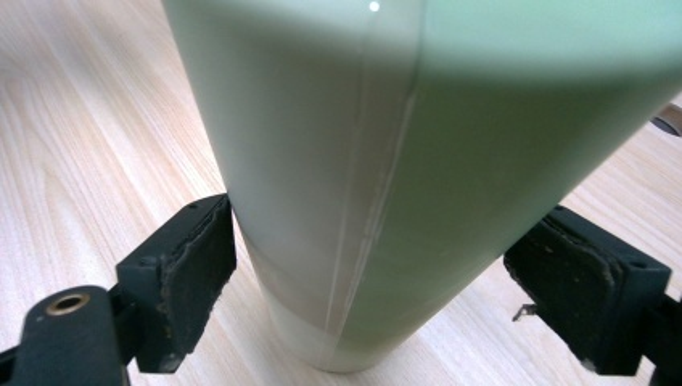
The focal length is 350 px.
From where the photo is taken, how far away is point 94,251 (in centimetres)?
19.9

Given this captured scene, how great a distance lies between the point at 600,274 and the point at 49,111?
0.33 m

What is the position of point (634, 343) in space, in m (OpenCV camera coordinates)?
(0.056, 0.029, 0.066)

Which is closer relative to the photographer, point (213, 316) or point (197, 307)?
point (197, 307)

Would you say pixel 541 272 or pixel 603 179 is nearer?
pixel 541 272

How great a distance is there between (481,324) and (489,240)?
0.16 m

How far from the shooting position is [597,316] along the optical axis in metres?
0.07

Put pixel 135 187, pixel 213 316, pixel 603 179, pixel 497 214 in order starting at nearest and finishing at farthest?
pixel 497 214
pixel 213 316
pixel 135 187
pixel 603 179

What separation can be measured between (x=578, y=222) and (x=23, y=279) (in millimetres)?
252

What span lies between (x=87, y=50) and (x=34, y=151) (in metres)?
0.11

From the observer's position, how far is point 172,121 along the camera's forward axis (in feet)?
0.85

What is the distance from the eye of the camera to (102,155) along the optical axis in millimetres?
236

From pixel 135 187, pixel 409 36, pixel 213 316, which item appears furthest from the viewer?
pixel 135 187

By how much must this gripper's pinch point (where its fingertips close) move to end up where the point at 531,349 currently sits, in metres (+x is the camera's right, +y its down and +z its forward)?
(0.097, 0.080, 0.079)

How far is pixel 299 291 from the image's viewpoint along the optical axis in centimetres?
8.5

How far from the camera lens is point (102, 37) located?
0.31 meters

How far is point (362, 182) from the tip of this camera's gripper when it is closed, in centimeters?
6.6

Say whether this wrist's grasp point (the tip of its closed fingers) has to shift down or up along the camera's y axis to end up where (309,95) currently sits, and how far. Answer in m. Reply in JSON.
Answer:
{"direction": "up", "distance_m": 0.018}

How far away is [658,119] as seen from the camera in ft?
1.05

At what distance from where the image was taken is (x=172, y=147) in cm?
24.6

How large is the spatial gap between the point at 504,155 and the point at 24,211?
0.27 meters

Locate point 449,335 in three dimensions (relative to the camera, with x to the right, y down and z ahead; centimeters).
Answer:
(6.0, 7.9, 19.2)

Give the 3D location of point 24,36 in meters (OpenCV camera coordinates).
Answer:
(-0.270, -0.134, 0.298)

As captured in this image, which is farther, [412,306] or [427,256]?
[412,306]

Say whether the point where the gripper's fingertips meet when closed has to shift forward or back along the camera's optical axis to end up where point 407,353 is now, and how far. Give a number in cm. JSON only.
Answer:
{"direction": "forward", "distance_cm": 7.3}

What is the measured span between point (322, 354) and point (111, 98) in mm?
252

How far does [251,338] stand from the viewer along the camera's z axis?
0.595ft
